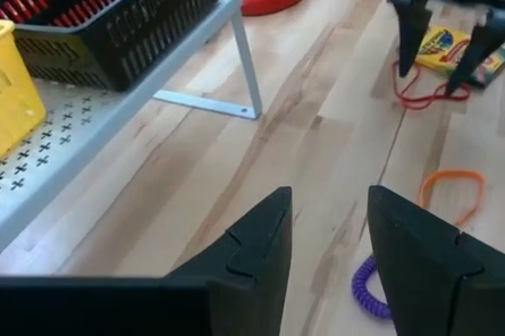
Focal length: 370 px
Can you tell me which way the gripper should slide sideways to line up with the yellow crayon box @ (445, 42)? Answer: Right
what vertical direction in the picture gets the gripper closer to the yellow crayon box @ (445, 42), down or up? Answer: Up
